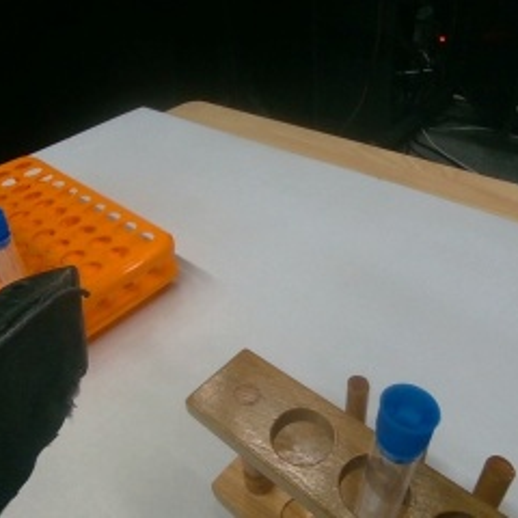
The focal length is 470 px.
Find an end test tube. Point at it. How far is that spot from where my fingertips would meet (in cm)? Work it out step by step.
Where the fingertips would meet: pixel (301, 285), depth ~ 11.2 cm
End test tube: pixel (409, 411), depth ~ 13.1 cm
Forward = object depth - fingertip depth = 13.1 - 11.2 = 1.9 cm
Right of the fingertips ~ 3.1 cm
Down from the fingertips ~ 3.6 cm
Total distance = sqrt(forward**2 + right**2 + down**2) = sqrt(1.9**2 + 3.1**2 + 3.6**2) = 5.1 cm
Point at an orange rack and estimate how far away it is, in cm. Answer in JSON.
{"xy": [76, 229], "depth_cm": 35.9}
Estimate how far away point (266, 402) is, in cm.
18.0
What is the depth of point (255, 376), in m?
0.190
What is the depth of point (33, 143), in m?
1.212
